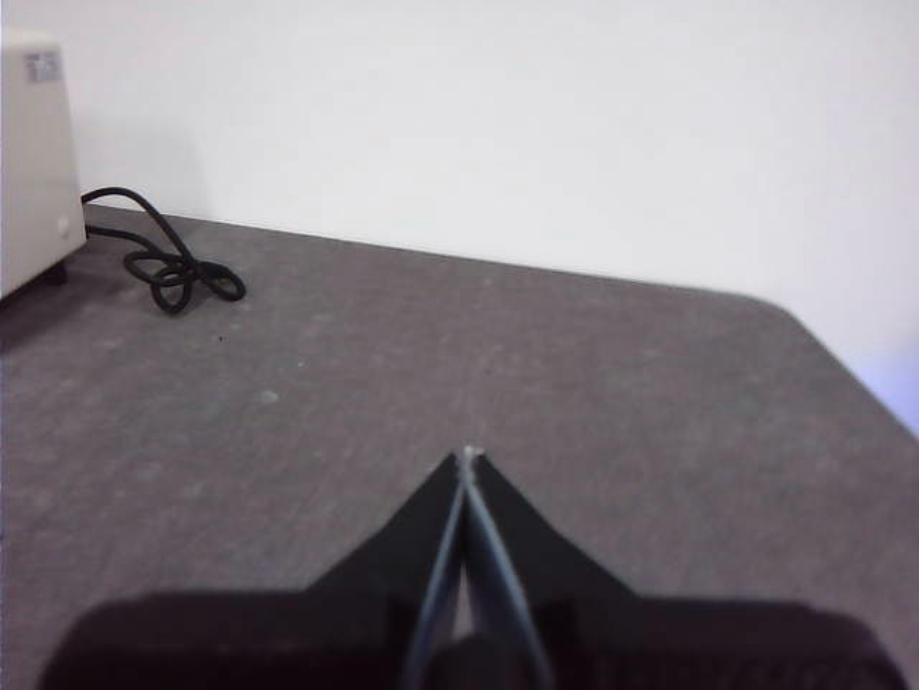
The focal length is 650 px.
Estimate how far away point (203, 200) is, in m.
0.800
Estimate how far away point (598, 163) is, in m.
0.765
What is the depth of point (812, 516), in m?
0.451
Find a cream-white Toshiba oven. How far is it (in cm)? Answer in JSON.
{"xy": [43, 214], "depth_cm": 53.7}
